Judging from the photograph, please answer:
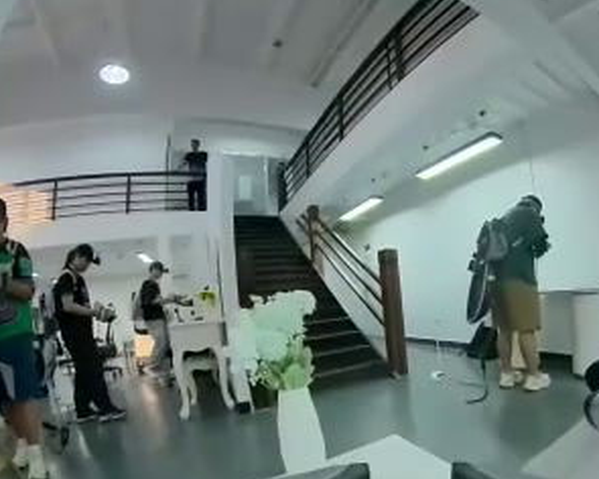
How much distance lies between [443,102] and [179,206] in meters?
5.24

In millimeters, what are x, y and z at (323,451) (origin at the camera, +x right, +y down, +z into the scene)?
(21, 359, 453)

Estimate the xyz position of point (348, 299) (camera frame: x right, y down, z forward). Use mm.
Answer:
(594, 749, 3829)

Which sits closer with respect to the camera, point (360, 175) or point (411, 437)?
point (411, 437)

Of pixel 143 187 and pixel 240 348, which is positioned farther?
pixel 143 187

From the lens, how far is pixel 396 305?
2773 mm

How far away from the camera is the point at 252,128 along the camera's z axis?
22.146 feet

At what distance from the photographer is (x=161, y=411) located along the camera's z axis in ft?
8.47

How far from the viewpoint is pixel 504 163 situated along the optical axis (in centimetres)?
283.4

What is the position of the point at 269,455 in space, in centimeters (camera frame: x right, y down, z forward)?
(-24.8, 119.6, 152.4)

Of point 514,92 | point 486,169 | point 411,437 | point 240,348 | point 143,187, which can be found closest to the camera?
point 240,348

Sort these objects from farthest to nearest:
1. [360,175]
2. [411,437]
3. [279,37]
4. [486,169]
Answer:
1. [279,37]
2. [360,175]
3. [486,169]
4. [411,437]

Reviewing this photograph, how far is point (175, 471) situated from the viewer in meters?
1.47

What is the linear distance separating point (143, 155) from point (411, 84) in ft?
17.93

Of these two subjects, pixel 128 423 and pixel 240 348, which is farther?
pixel 128 423

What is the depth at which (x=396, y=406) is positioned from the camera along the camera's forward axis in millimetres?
1903

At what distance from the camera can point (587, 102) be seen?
195.4 centimetres

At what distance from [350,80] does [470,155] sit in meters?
1.93

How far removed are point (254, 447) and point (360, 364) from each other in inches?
59.71

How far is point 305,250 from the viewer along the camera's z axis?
5.07 meters

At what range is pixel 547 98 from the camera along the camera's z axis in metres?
2.25

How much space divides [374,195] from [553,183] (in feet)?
8.53

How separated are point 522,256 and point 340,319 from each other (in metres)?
2.21
